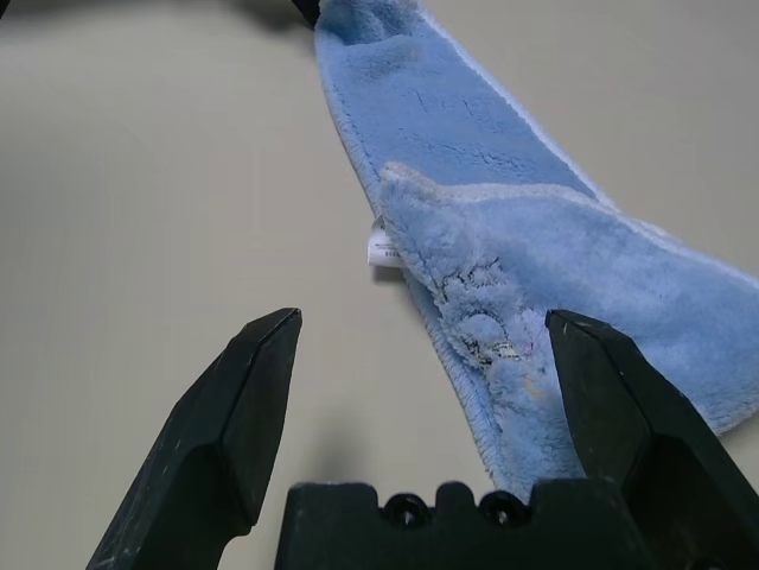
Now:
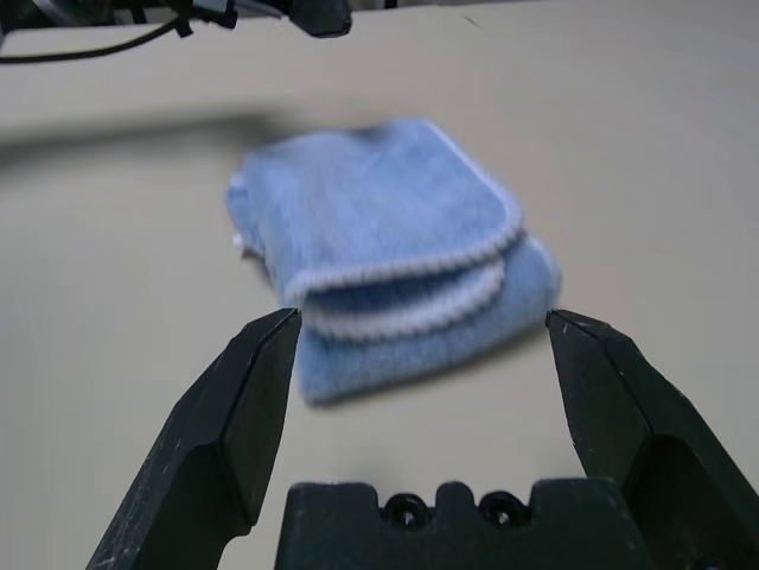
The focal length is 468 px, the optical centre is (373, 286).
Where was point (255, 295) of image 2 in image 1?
[315, 208]
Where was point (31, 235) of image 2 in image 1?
[94, 116]
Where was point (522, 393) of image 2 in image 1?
hidden
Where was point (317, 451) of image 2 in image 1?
[366, 370]
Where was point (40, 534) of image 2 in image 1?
[104, 403]
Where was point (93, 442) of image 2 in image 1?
[151, 327]
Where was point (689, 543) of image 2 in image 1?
on the gripper
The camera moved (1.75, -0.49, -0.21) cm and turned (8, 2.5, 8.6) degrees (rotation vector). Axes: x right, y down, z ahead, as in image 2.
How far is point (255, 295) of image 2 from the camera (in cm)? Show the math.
In image 1: (315, 208)
Lens distortion: small
With the camera's turn undone = (315, 208) rotated by (-8, -2.5, -8.6) degrees = (289, 285)
Shift in x = 289 - 255 = 34 px
Pixels from centre = 289 - 373 = -84 px
Depth = (focal length × move right - pixels from centre × move ahead) / shift = (468 × 1.75 - (-84) × (-0.21)) / 34 = (819 - 17.64) / 34 = 801.36 / 34 = 23.6 cm
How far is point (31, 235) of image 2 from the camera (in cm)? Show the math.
In image 1: (94, 116)
Lens distortion: small
With the camera's turn undone = (94, 116) rotated by (-8, -2.5, -8.6) degrees = (58, 227)
Shift in x = 58 - 31 = 27 px
Pixels from centre = 58 - 373 = -315 px
Depth = (focal length × move right - pixels from centre × move ahead) / shift = (468 × 1.75 - (-315) × (-0.21)) / 27 = (819 - 66.15) / 27 = 752.85 / 27 = 27.9 cm
